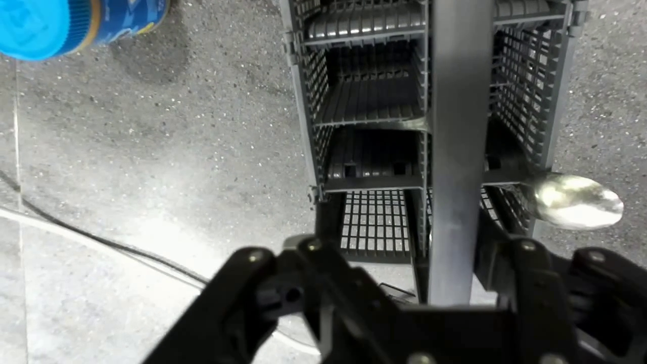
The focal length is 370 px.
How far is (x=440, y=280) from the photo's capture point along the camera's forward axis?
0.490 feet

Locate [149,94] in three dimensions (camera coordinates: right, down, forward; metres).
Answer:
(-0.177, -0.089, 0.371)

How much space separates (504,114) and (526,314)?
23.8cm

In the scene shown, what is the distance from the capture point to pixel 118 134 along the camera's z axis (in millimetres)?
399

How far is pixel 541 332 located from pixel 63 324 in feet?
2.32

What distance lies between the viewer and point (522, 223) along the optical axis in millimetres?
263

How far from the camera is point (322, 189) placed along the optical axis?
0.26 meters

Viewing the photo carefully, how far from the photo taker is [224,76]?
1.152 ft

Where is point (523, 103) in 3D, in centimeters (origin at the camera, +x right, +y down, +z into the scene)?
(13.3, -5.4, 25.0)

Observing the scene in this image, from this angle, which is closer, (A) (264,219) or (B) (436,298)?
(B) (436,298)

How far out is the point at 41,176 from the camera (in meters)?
0.44

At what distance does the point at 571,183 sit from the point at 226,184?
0.32 meters

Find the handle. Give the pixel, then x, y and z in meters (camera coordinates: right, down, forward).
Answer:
[458,151], at (0.044, -0.011, 0.124)

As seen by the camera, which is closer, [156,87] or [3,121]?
[156,87]

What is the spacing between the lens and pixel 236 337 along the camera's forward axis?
9.2 centimetres

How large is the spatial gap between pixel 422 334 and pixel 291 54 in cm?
17.7

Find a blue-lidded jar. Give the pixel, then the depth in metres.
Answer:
(35,25), 0.217 metres

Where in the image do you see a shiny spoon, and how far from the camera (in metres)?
(579, 201), 0.210 metres

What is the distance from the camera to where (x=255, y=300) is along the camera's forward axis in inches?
4.23

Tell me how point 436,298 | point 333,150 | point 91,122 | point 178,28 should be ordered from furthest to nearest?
point 91,122 > point 178,28 > point 333,150 > point 436,298
